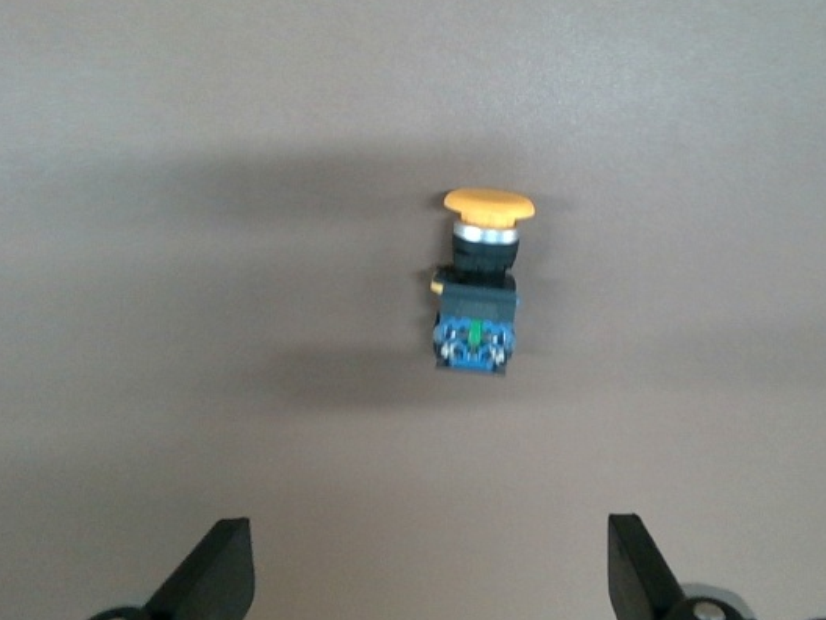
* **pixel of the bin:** Not in the image
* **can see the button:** Yes
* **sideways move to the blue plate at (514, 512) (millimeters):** Not in the image
